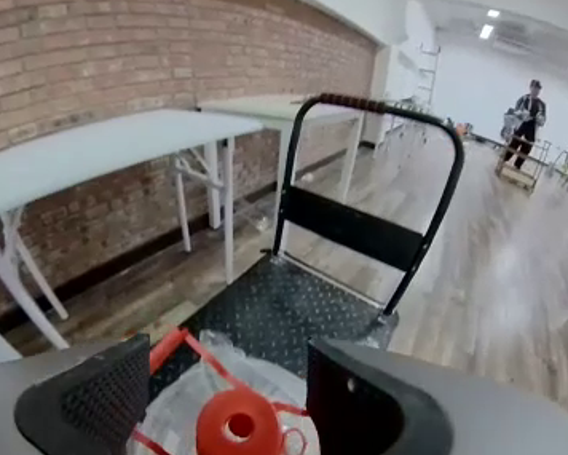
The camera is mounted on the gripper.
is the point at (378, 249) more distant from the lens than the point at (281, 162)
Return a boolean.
false
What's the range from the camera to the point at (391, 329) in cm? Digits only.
83
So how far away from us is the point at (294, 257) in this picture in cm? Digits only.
107
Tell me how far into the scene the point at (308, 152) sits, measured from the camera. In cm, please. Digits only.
223
